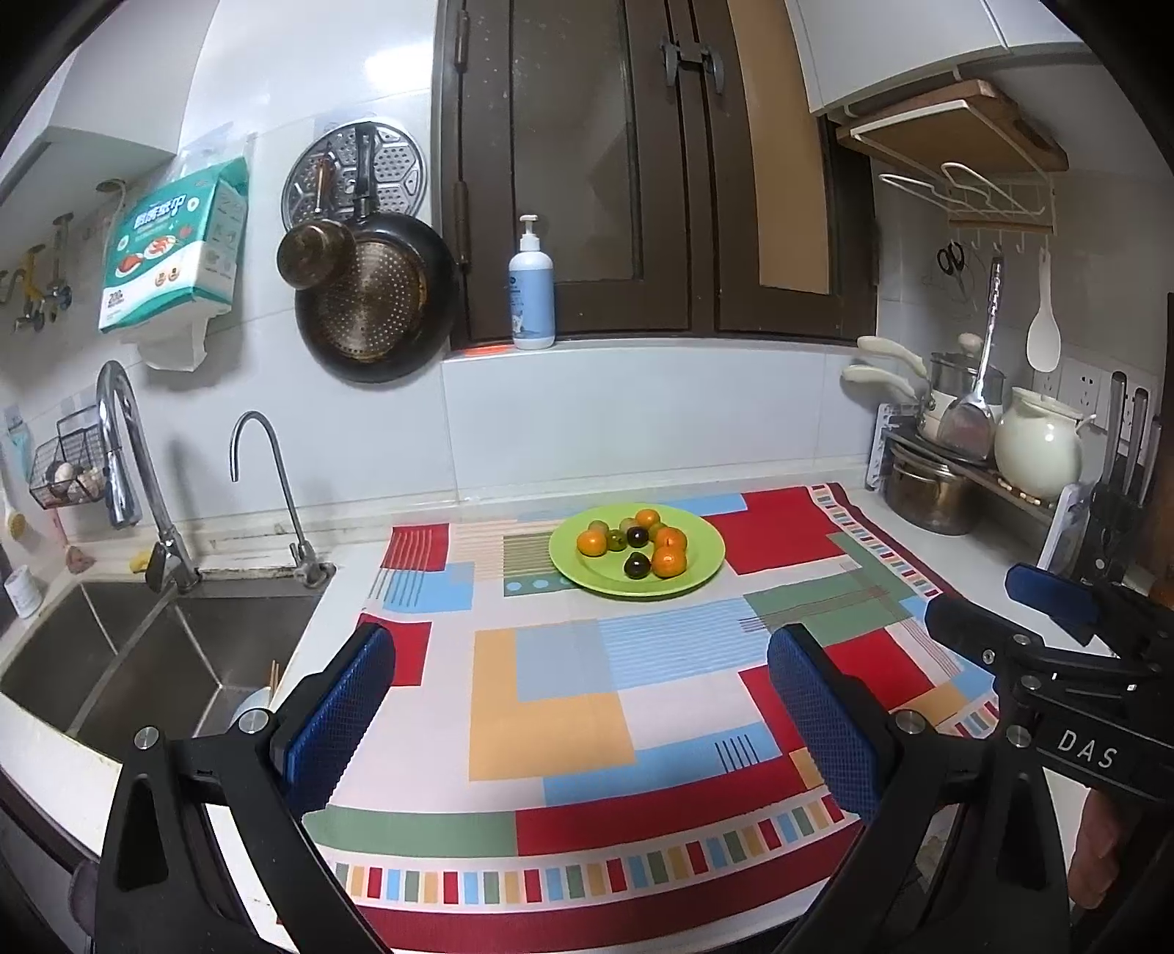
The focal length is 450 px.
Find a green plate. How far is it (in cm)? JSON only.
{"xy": [697, 575], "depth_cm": 49.2}
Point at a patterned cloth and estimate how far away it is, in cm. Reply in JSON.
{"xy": [558, 727], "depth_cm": 33.0}
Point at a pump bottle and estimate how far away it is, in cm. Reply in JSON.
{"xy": [533, 294], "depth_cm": 54.0}
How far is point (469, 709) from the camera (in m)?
0.35
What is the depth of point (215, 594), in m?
0.51
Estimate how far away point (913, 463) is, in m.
0.56
